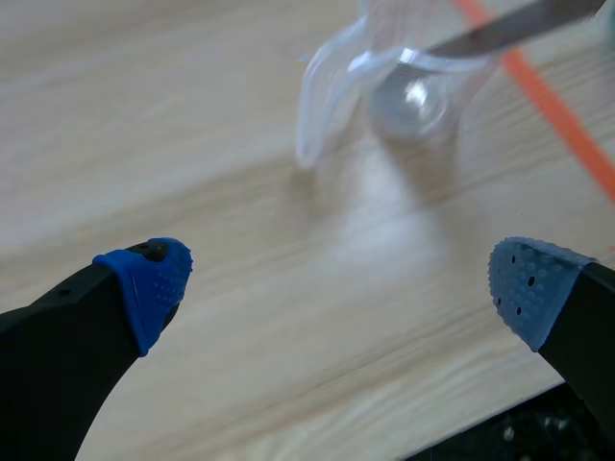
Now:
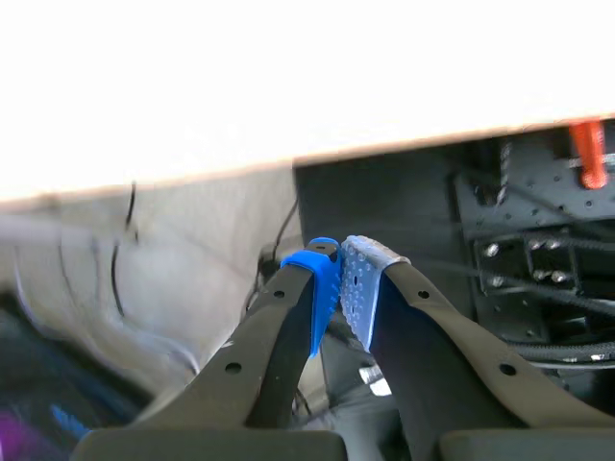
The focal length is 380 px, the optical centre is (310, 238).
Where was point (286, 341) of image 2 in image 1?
on the gripper
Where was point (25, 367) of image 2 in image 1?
out of view
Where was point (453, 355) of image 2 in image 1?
on the gripper
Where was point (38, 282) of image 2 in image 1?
out of view
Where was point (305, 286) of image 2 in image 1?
on the gripper
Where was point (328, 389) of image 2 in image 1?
out of view
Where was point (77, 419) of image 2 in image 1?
out of view
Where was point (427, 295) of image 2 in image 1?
on the gripper
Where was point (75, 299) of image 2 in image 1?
out of view
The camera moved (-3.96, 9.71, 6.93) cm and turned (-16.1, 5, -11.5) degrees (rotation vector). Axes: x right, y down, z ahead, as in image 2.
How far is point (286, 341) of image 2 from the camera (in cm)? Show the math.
In image 1: it moves with the camera, so can't triangulate
Estimated depth: about 8.3 cm
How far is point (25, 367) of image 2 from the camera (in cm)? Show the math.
In image 1: out of view, so can't triangulate
Estimated depth: about 71.2 cm
